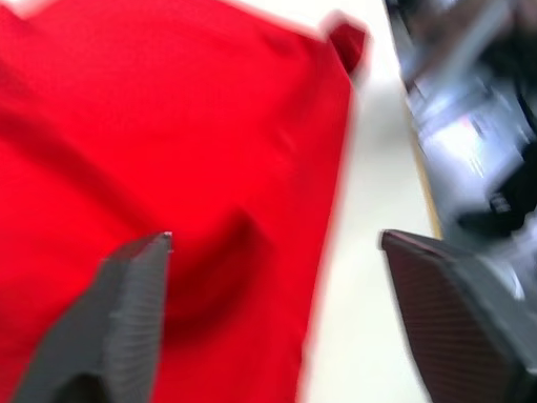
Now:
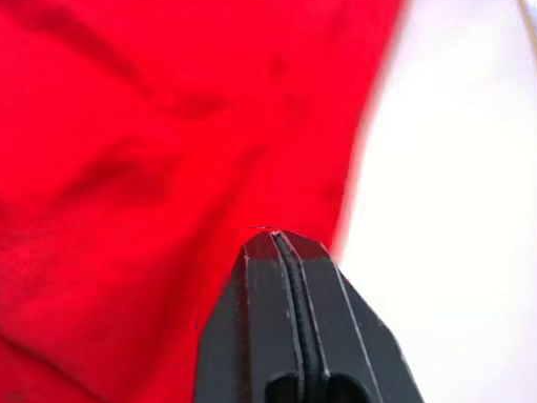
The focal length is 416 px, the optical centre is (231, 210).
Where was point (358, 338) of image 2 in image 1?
on the gripper
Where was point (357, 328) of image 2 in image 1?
on the gripper
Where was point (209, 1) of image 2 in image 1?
[170, 133]
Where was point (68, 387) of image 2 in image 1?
out of view
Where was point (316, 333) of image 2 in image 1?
on the gripper
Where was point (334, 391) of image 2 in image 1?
on the gripper
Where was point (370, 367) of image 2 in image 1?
on the gripper
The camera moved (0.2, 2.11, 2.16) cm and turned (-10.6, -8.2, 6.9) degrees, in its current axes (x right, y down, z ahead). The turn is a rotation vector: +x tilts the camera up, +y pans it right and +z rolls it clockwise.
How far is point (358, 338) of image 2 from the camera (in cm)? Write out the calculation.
Same point in image 1: it moves with the camera, so can't triangulate
Depth by eye ≈ 6.1 cm
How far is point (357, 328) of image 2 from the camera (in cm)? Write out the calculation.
Same point in image 1: it moves with the camera, so can't triangulate
Depth by eye ≈ 6.3 cm
